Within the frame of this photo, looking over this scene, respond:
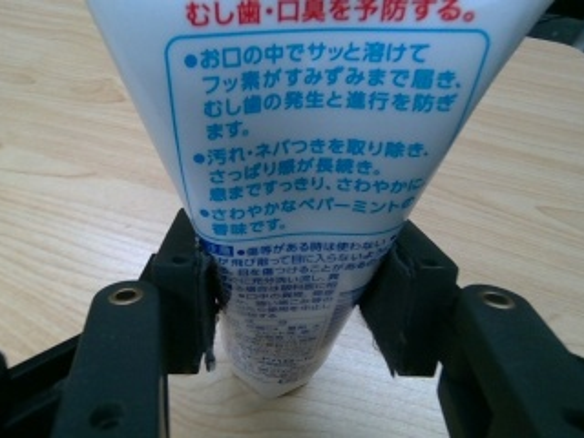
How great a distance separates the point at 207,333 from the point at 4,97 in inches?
10.02

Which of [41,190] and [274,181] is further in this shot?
[41,190]

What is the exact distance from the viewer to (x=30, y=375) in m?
0.059

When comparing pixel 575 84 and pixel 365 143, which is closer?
pixel 365 143

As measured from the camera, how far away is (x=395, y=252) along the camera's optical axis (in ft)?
0.278

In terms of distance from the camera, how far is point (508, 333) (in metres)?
0.065

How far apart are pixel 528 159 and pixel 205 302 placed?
23.0 cm

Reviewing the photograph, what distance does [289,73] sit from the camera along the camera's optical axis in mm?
52

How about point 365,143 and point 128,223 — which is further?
point 128,223

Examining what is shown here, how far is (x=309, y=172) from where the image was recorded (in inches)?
2.51

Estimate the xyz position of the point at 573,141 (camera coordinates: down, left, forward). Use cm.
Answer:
(-4.7, -16.8, 25.3)

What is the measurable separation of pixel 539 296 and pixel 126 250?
191 millimetres

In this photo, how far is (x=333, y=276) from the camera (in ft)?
0.269

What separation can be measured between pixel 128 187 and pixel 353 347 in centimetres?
13.8

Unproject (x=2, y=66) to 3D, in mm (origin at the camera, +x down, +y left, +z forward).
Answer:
(-107, 202, 258)

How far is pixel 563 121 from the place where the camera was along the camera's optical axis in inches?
10.37

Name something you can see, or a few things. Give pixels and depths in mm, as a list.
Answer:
- white toothpaste tube (316, 156): 61 mm

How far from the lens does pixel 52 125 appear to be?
0.748 ft
